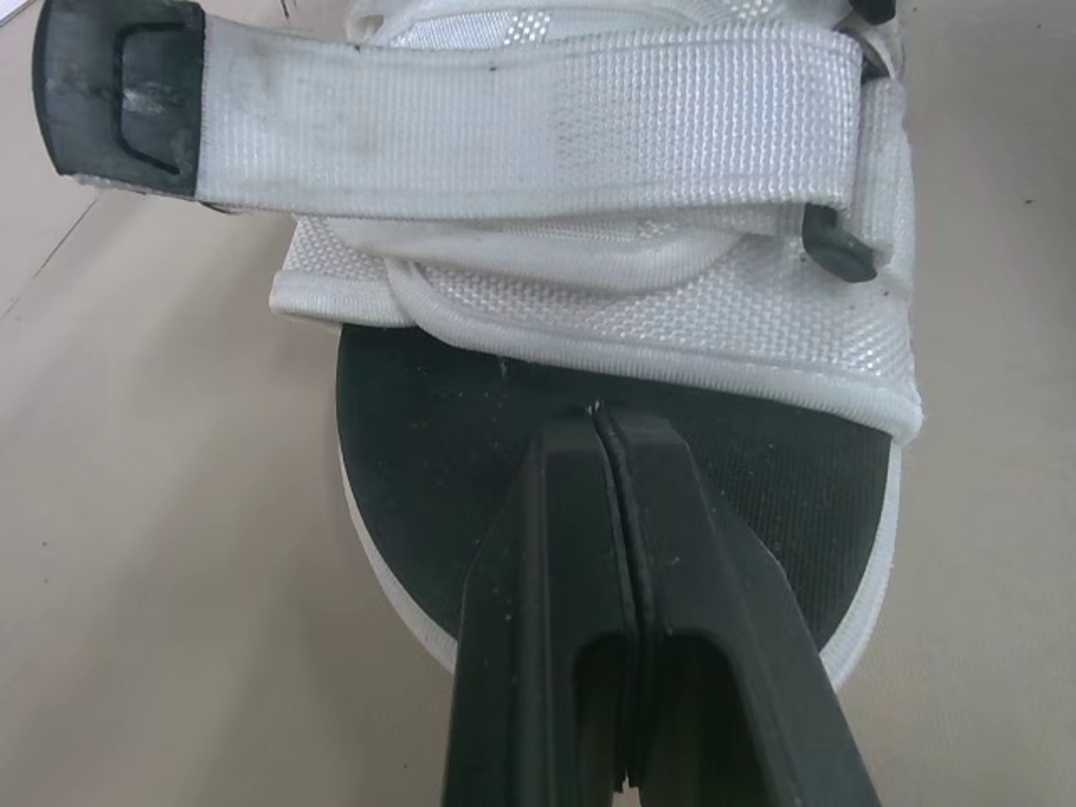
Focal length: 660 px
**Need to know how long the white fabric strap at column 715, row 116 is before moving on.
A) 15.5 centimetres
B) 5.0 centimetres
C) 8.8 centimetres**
C

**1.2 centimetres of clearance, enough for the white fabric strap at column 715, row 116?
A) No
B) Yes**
A

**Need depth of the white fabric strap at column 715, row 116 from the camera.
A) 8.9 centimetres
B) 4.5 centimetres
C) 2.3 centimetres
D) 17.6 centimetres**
A

